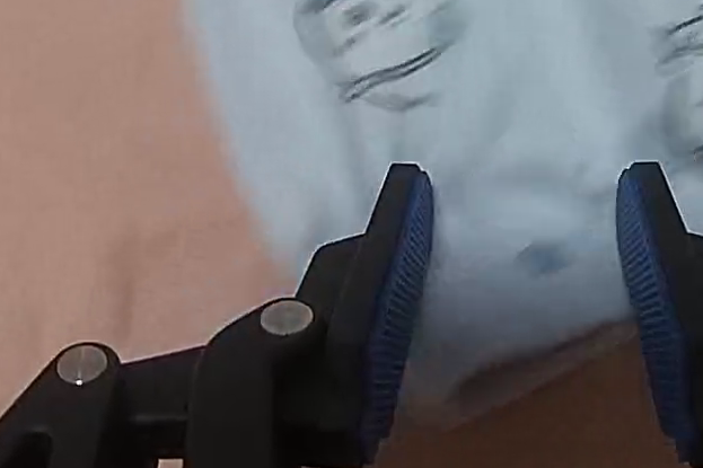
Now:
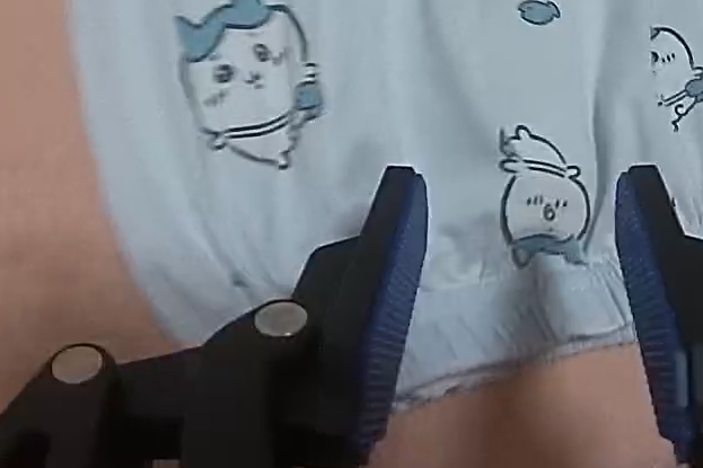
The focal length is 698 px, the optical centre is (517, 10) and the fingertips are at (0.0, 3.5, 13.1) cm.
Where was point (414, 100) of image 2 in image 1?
[577, 0]
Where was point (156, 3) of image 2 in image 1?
out of view
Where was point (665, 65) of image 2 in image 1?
out of view
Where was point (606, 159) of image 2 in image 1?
out of view
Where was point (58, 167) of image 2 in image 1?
[190, 148]
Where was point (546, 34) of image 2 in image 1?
out of view
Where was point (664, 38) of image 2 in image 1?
out of view
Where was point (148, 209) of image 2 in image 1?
[289, 174]
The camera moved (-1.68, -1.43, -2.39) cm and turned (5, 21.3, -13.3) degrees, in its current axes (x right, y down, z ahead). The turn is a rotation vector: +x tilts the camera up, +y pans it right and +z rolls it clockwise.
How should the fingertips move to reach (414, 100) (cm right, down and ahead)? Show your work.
Match in image 1: (577, 0)
Lens distortion: small
With the camera's turn undone = (577, 0) rotated by (-5, -21.3, 13.3) degrees = (307, 45)
Parallax in x = 307 - 414 = -107 px
Pixels from centre = 307 - 517 = -210 px
Depth = (focal length * move right - pixels from centre * move ahead) / parallax = (698 * (-1.68) - (-210) * (-2.39)) / (-107) = (-1172.64 - 501.9) / (-107) = -1674.54 / (-107) = 15.6 cm
Right of the camera = (x - centre x) * depth / focal length = (414 - 517) * 15.6 / 698 = -2.3 cm
Down from the camera = (y - centre y) * depth / focal length = (100 - 10) * 15.6 / 698 = 2.0 cm
Offset = (right, down, depth) - fingertips = (-2.3, 2.0, 15.6) - (0.0, 3.5, 13.1) = (-2.3, -1.5, 2.5) cm
If I closed now, would that point be between the fingertips? no
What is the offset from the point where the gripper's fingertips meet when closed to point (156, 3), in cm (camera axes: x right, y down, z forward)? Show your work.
Match in image 1: out of view, so can't triangulate
Estimated depth: about 13.2 cm
Right of the camera: about -7.6 cm
Down from the camera: about -0.1 cm
Offset = (right, down, depth) - fingertips = (-7.6, -0.1, 13.2) - (0.0, 3.5, 13.1) = (-7.6, -3.6, 0.1) cm
If I closed now, would that point be between the fingertips? no
